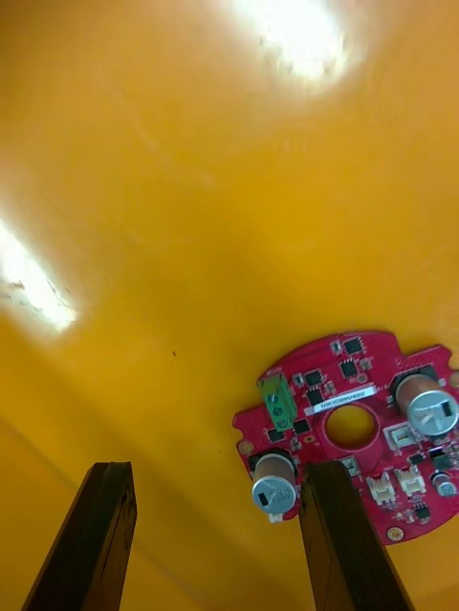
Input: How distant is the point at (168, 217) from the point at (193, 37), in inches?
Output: ~2.2 inches
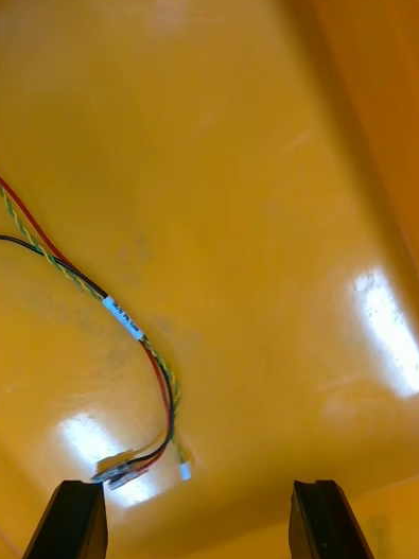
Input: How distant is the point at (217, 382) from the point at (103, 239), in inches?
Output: ~3.4 inches
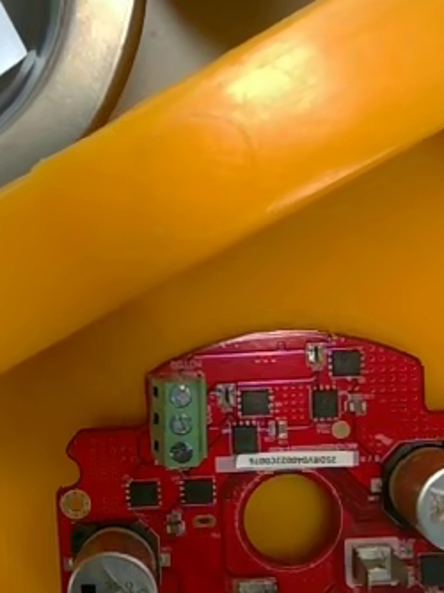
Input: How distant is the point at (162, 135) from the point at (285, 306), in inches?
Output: ~3.0 inches
